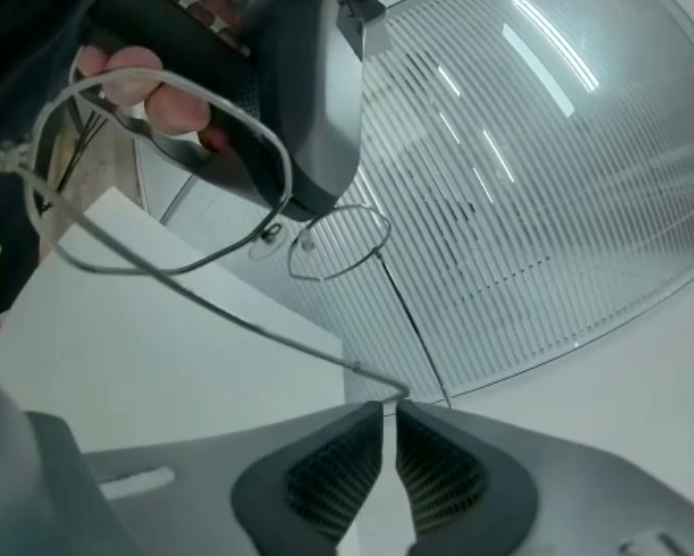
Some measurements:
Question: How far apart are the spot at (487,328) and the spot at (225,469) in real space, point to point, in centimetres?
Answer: My estimate is 61.9 centimetres.

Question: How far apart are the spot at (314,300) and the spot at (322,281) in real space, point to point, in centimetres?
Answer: My estimate is 6.4 centimetres.

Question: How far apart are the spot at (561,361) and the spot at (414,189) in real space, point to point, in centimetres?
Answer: My estimate is 55.4 centimetres.

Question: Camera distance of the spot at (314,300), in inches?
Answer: 27.2 inches.

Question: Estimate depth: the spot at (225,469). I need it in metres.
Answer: Estimated at 0.050 metres.

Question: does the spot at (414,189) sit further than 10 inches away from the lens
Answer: yes

